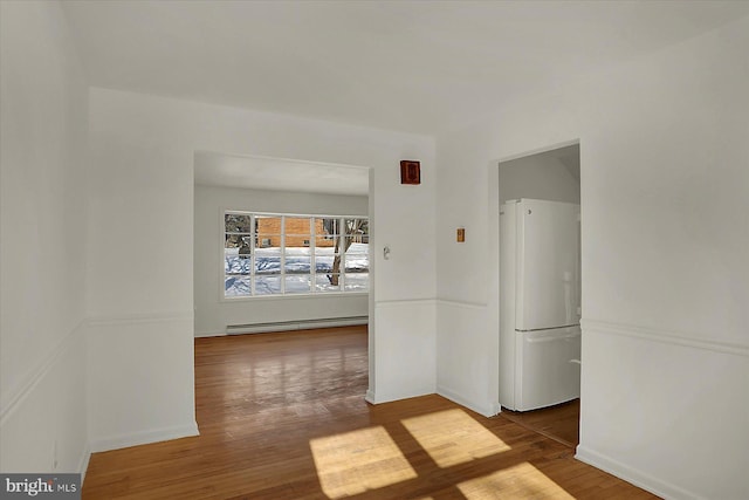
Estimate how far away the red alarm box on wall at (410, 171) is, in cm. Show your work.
Endpoints: (410, 160), (410, 185)
True size ≈ 23.4 cm
Size in the image = 185 − 160 = 25 px
Focal length ≈ 440 px
Depth = focal length × true size ÷ size in the image = 440 × 23.4 ÷ 25 = 411.8 cm
